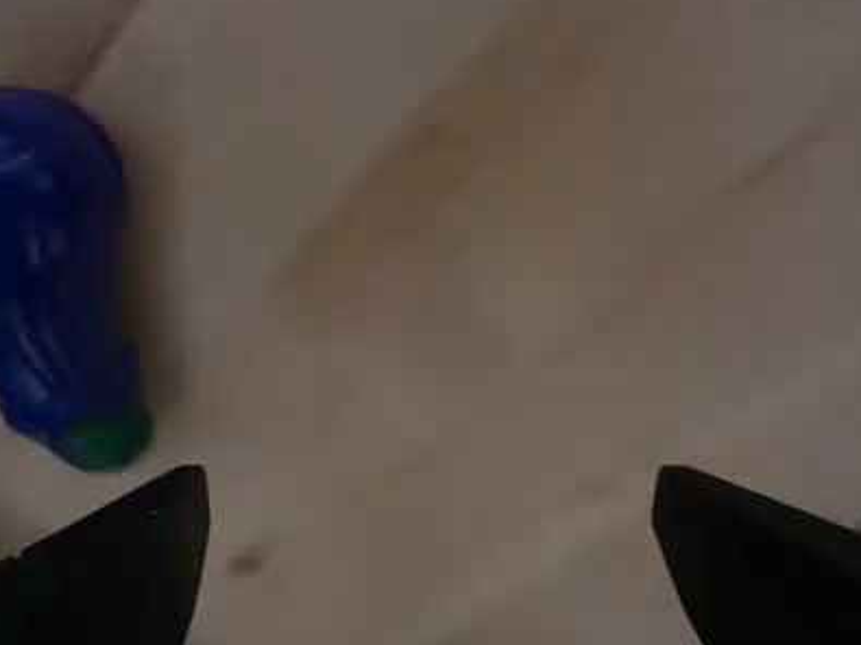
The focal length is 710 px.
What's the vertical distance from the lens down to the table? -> It's 13.1 centimetres up.
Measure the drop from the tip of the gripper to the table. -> The tips are 4.7 centimetres up.
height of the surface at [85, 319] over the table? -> It's 2.0 centimetres up.
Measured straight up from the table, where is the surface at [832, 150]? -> Its height is 0.0 centimetres.
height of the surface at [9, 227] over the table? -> Its height is 2.7 centimetres.
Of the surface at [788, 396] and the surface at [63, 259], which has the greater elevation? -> The surface at [63, 259] is higher.
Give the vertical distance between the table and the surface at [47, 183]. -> Its height is 2.4 centimetres.
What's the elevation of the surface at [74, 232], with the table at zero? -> Its height is 2.1 centimetres.
